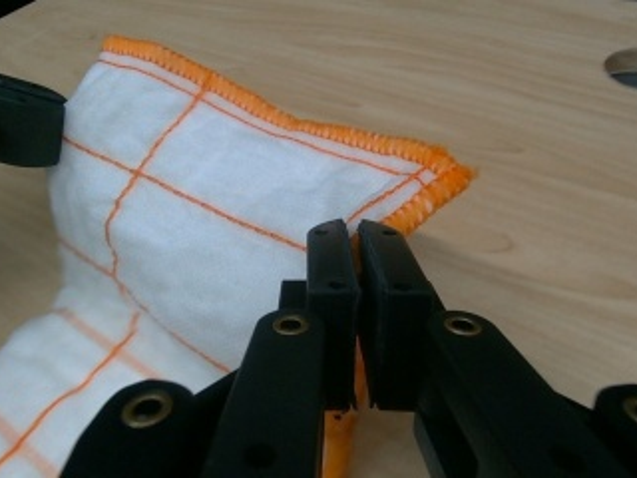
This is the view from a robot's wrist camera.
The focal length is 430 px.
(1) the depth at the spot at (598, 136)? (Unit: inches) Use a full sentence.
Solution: The estimated depth of the spot at (598, 136) from the camera is 9.0 in.
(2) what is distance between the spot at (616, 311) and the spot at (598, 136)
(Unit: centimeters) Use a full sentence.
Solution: The direct distance between the spot at (616, 311) and the spot at (598, 136) works out to 10.7 cm.
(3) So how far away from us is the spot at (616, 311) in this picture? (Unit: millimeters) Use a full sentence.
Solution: Seen from the camera, the spot at (616, 311) lies at a depth of 169 mm.
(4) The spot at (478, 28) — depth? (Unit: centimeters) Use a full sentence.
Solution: Along the camera's viewing axis, the spot at (478, 28) is 31.2 cm out.
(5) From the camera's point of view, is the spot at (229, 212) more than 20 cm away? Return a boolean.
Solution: false
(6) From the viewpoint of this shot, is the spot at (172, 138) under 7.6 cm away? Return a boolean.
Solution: false
